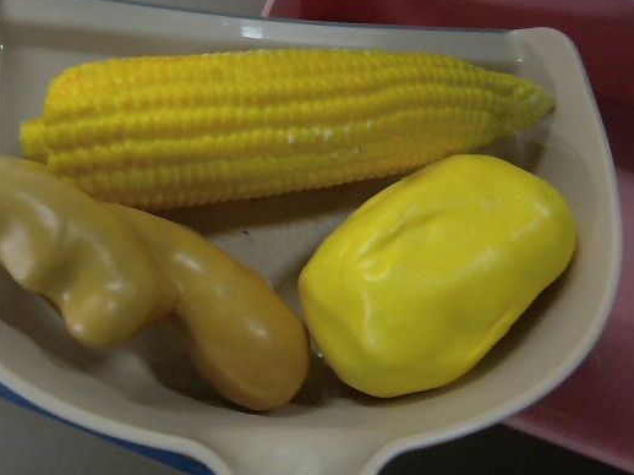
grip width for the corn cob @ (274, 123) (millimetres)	45
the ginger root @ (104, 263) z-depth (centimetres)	14.4
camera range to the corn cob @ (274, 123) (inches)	6.8
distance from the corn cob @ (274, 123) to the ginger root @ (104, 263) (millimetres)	66
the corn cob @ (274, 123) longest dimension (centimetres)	18.2
